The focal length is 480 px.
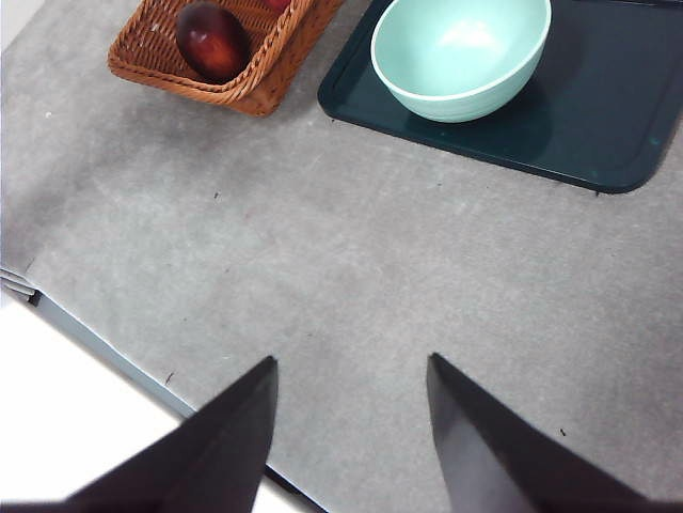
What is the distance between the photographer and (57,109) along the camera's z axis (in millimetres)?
567

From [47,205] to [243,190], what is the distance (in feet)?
0.78

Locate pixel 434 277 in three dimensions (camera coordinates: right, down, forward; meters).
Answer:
(0.057, 0.015, 0.325)

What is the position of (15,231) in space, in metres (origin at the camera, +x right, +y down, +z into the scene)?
(-0.348, -0.025, 0.503)

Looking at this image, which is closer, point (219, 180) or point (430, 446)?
point (430, 446)

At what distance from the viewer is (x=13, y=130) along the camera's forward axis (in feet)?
1.91

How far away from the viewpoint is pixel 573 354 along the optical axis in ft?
0.91

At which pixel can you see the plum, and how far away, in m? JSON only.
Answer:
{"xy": [212, 39], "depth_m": 0.422}

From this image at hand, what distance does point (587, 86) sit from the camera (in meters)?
0.34

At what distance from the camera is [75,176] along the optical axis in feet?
1.66

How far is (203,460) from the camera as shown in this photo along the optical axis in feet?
0.25

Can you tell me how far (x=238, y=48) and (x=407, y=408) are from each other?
345 millimetres

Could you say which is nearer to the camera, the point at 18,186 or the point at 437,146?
the point at 437,146

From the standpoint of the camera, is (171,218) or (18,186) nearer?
(171,218)

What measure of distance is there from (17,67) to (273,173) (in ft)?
1.57

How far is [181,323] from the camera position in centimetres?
38.3

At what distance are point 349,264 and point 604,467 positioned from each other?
19.6 centimetres

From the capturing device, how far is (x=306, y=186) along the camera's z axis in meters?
0.39
